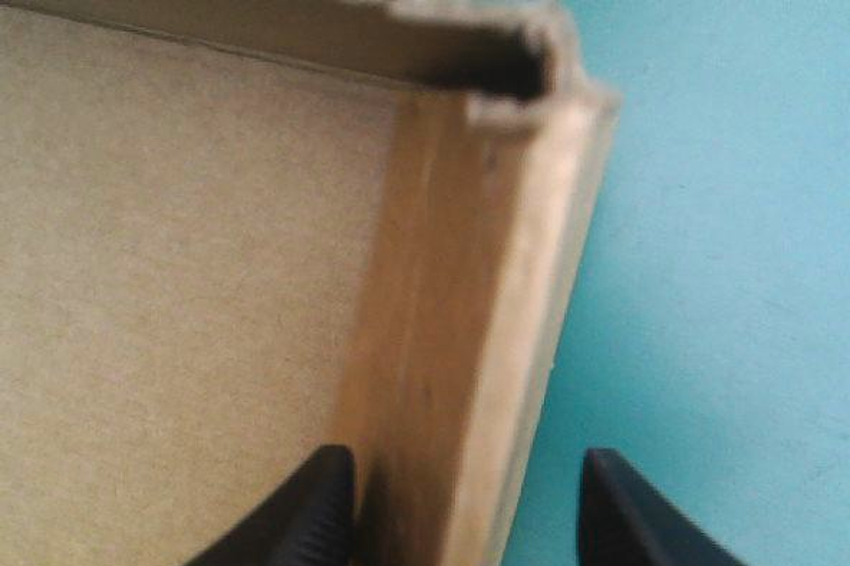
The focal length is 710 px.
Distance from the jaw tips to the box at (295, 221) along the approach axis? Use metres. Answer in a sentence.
The forward distance from the fingertips along the gripper's pointing direction to the box at (295, 221) is 0.086 m.
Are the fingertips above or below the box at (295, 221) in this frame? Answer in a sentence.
In the frame, the fingertips are below the box at (295, 221).
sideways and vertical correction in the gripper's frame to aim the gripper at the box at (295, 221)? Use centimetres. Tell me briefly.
Move 4.6 cm to the left and 2.8 cm up.
